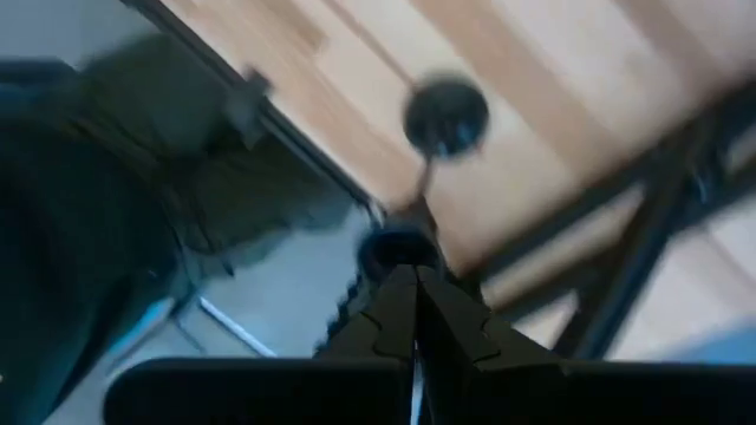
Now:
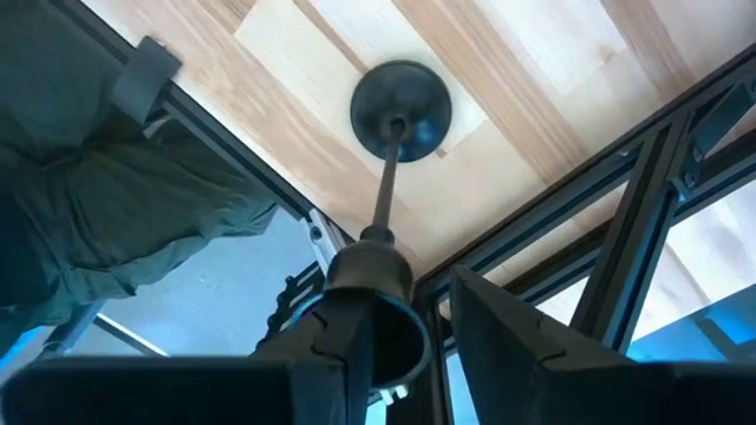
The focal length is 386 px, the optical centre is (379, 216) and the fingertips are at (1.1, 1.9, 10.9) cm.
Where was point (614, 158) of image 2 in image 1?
[648, 162]
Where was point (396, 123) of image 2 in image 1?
[439, 127]
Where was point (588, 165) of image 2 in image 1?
[623, 165]
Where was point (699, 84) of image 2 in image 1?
[735, 84]
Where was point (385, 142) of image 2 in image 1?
[430, 148]
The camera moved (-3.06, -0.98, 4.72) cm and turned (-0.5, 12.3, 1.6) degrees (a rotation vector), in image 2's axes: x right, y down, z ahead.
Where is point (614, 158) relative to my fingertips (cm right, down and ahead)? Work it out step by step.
Same point in image 1: (648, 162)
Lens distortion: small
Without the rotation = (648, 162) rotated by (0.5, -12.3, -1.6) degrees = (538, 159)
Parallax in x = 538 − 614 = -76 px
Pixels from centre = 538 − 379 = 159 px
Depth = (focal length × move right − pixels from centre × move ahead) ÷ parallax = (386 × (-3.06) − 159 × 4.72) ÷ (-76) = (-1181.16 − 750.48) ÷ (-76) = -1931.64 ÷ (-76) = 25.4 cm
Right of the camera ≈ 15.7 cm
Down from the camera ≈ -3.8 cm
From the fingertips = (right, down, depth) − fingertips = (15.7, -3.8, 25.4) − (1.1, 1.9, 10.9) = (14.6, -5.7, 14.5) cm
Between the fingers? no
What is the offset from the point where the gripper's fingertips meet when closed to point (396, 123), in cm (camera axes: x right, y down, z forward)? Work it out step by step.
Same point in image 1: (439, 127)
Lens distortion: small
Without the rotation = (439, 127) rotated by (0.5, -12.3, -1.6) degrees = (353, 124)
Parallax in x = 353 − 396 = -43 px
Pixels from centre = 353 − 379 = -26 px
Depth = (focal length × move right − pixels from centre × move ahead) ÷ parallax = (386 × (-3.06) − (-26) × 4.72) ÷ (-43) = (-1181.16 − (-122.72)) ÷ (-43) = -1058.44 ÷ (-43) = 24.6 cm
Right of the camera = (x − centre x) × depth ÷ focal length = (396 − 379) × 24.6 ÷ 386 = 1.1 cm
Down from the camera = (y − centre y) × depth ÷ focal length = (123 − 216) × 24.6 ÷ 386 = -5.9 cm
From the fingertips = (right, down, depth) − fingertips = (1.1, -5.9, 24.6) − (1.1, 1.9, 10.9) = (0.0, -7.8, 13.7) cm
Between the fingers? no
